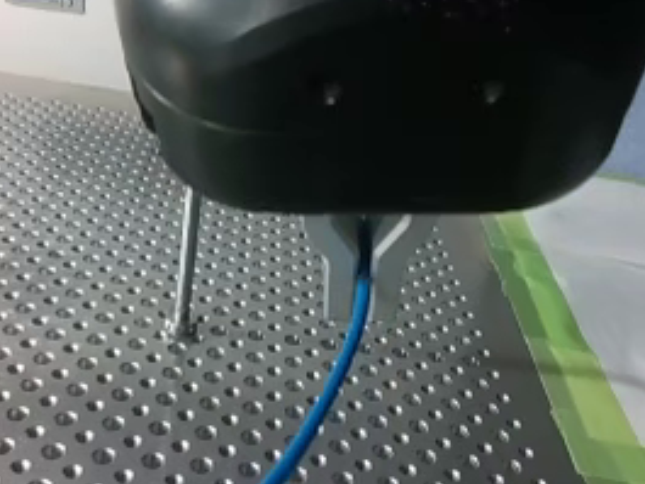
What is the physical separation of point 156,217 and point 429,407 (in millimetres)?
237

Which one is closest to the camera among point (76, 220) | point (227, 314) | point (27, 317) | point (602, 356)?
point (27, 317)

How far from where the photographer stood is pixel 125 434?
0.311 metres

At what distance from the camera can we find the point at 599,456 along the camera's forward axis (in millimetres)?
358

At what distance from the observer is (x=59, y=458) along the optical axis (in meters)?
0.292

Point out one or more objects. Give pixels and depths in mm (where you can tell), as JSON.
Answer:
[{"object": "cable", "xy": [315, 412]}, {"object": "thin post", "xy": [188, 261], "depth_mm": 369}]

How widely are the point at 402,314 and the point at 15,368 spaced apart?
0.713 feet

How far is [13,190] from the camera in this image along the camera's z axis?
1.629ft

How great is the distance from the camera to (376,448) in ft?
1.097

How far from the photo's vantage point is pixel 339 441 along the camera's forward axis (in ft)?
1.091

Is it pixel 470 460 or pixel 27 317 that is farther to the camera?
pixel 27 317

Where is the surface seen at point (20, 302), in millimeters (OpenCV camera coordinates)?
(-158, 32, 383)

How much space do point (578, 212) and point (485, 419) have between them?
348 mm

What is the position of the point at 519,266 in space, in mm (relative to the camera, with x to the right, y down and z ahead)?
(141, 18, 533)

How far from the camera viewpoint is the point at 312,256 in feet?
1.607

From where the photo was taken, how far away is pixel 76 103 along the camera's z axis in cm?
67.6

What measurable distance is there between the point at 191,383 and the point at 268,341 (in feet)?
0.184

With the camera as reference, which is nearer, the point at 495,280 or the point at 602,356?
the point at 602,356
